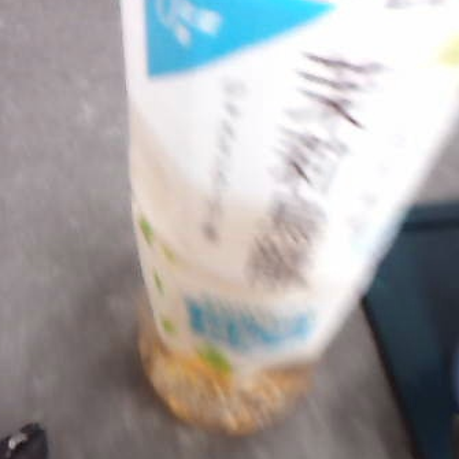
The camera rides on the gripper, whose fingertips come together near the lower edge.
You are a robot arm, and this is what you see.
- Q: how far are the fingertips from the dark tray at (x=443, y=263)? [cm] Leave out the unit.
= 17.4
